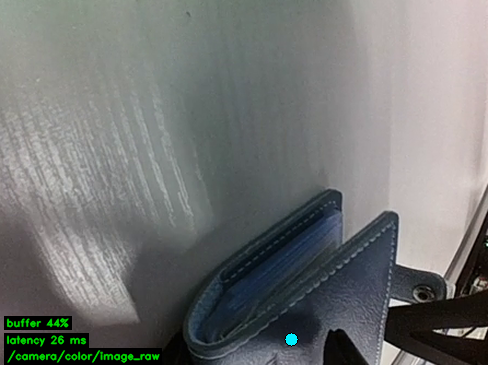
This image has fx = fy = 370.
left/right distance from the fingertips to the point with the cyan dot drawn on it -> Roughly 0.009 meters to the right for the point with the cyan dot drawn on it.
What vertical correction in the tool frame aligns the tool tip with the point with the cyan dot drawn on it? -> Estimate: 0.006 meters up.
